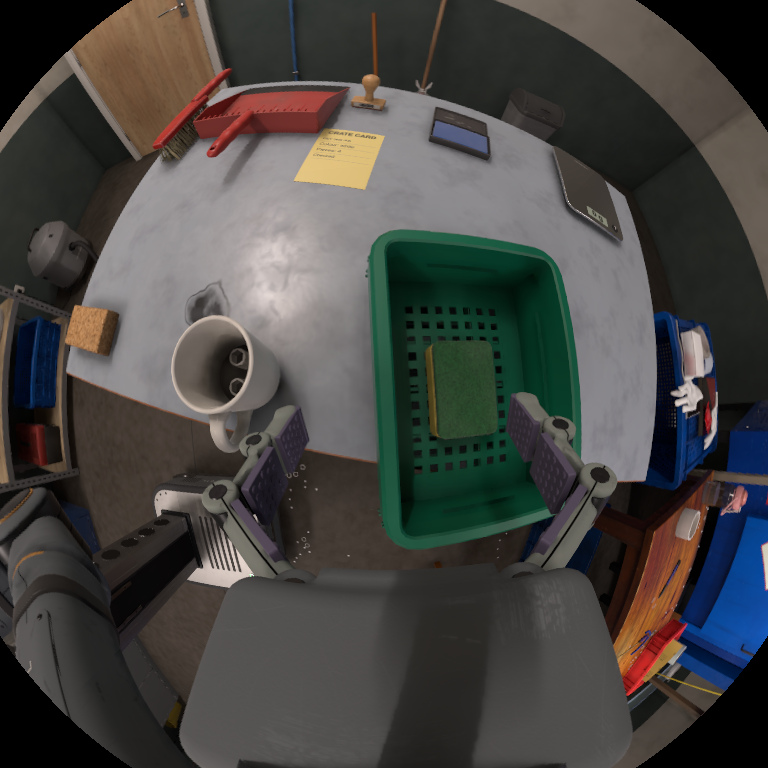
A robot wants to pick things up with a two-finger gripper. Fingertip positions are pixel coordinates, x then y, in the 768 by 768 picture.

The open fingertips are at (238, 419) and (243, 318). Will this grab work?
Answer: Yes

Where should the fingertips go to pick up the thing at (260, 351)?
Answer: [[237, 415], [259, 335]]

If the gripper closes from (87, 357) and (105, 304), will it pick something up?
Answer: Yes

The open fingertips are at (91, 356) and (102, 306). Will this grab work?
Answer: Yes

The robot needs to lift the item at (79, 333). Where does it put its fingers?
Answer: [[87, 357], [101, 304]]

